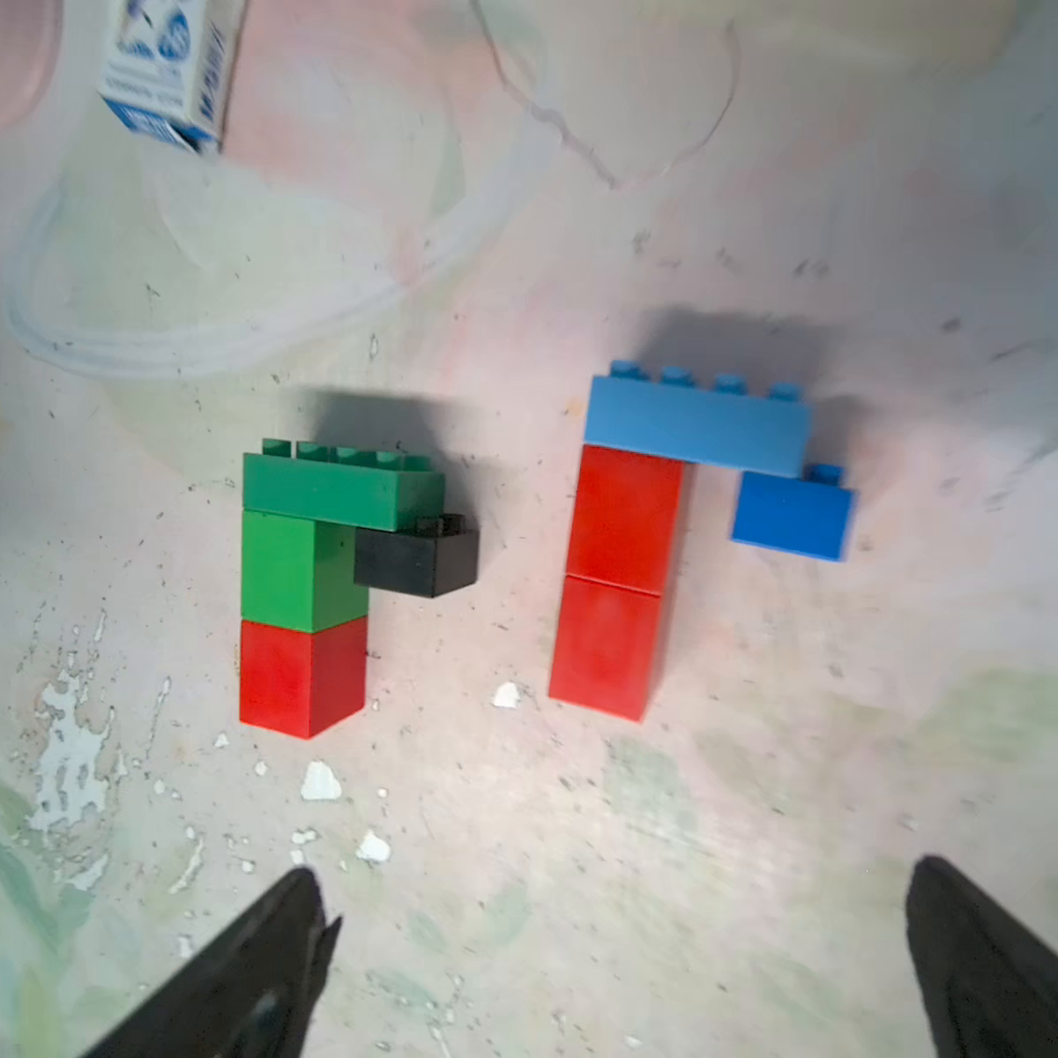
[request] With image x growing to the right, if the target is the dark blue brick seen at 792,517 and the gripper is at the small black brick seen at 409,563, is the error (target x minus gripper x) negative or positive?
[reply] Positive
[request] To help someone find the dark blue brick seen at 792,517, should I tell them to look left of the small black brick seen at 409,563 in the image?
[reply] No
